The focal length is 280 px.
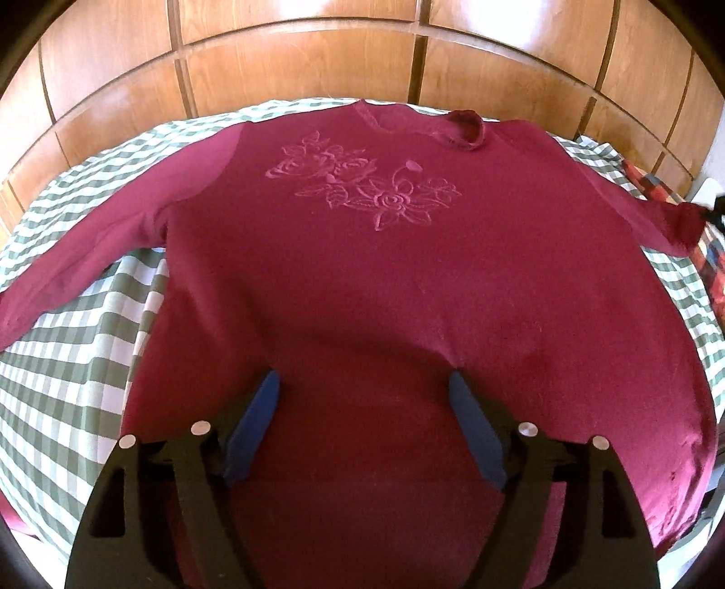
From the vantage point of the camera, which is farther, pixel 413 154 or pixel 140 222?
pixel 413 154

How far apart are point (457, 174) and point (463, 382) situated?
16.5cm

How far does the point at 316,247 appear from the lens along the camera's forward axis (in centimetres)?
14.7

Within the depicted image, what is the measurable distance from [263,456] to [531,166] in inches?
12.13

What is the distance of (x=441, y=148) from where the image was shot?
0.696 feet

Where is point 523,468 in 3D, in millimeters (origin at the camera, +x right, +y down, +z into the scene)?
(42, 43, 54)

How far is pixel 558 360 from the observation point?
11.6cm

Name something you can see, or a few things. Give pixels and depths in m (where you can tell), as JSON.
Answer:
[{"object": "green-and-white checked sheet", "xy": [68, 363]}, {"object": "dark red long-sleeved sweater", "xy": [363, 272], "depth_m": 0.137}]

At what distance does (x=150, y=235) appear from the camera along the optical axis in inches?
5.83

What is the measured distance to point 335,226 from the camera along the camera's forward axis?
155 millimetres

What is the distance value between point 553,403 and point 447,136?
9.52 inches

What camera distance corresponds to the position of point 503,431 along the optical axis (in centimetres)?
7.0

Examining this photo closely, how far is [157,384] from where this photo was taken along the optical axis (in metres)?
0.099

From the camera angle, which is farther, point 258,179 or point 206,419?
point 258,179

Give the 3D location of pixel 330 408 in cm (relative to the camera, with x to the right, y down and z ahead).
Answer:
(-1.3, 4.3, 10.6)

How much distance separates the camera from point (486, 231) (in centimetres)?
16.1

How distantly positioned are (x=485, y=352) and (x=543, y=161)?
0.243m

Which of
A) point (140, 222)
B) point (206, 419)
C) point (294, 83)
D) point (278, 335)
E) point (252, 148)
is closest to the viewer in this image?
point (206, 419)
